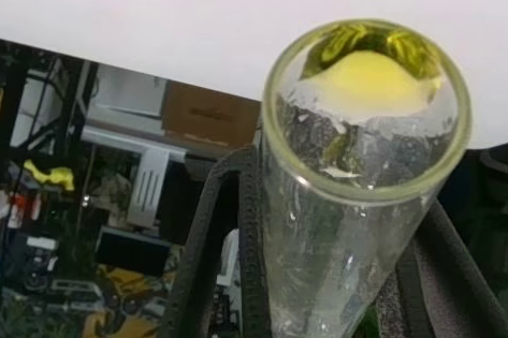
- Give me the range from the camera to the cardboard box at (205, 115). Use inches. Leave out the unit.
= 97.9
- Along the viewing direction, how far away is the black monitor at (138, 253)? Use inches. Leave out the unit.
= 110.6
